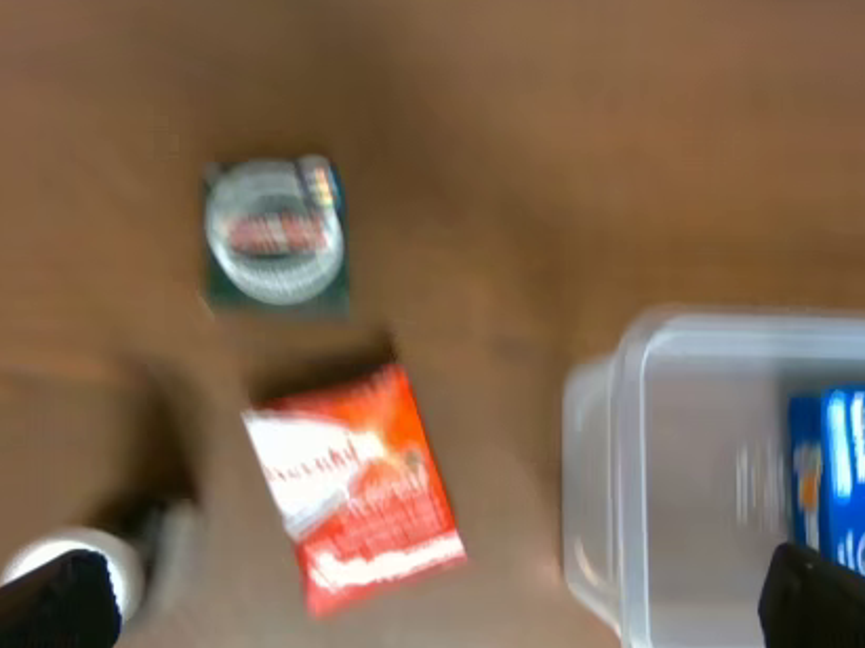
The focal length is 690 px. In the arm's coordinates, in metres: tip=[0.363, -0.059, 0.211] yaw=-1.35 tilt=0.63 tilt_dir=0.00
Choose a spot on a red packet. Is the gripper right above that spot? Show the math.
Red packet: at (339, 436)
Where the gripper would land: (344, 492)
Gap right in the picture ≈ -0.003 m
Gap up in the picture ≈ 0.022 m
Picture right, in the arm's axes = (cos(yaw), sin(yaw)) = (cos(-1.35), sin(-1.35)) = (0.219, -0.976)
Picture up, in the arm's axes = (-sin(yaw), cos(yaw)) = (0.976, 0.219)
Move = gap right × picture right + gap up × picture up = -0.003 × (0.219, -0.976) + 0.022 × (0.976, 0.219) = (0.021, 0.008) m
Goal = tip + move = (0.363, -0.059) + (0.021, 0.008) = (0.384, -0.051) m
Length of the move = √(0.021² + 0.008²) = 0.022 m
Lined up (within 0.02 m)? 0.022 ≥ 0.02, so no
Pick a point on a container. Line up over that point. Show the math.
Container: at (676, 531)
Where the gripper would land: (344, 492)
Gap right in the picture ≈ 0.162 m
Gap up in the picture ≈ -0.021 m
Picture right, in the arm's axes = (cos(yaw), sin(yaw)) = (cos(-1.35), sin(-1.35)) = (0.219, -0.976)
Picture up, in the arm's axes = (-sin(yaw), cos(yaw)) = (0.976, 0.219)
Move = gap right × picture right + gap up × picture up = 0.162 × (0.219, -0.976) + (-0.021) × (0.976, 0.219) = (0.015, -0.163) m
Goal = tip + move = (0.363, -0.059) + (0.015, -0.163) = (0.378, -0.222) m
Length of the move = √(0.015² + (-0.163)²) = 0.164 m
Lined up to begin with (within 0.02 m)? 0.164 ≥ 0.02, so no
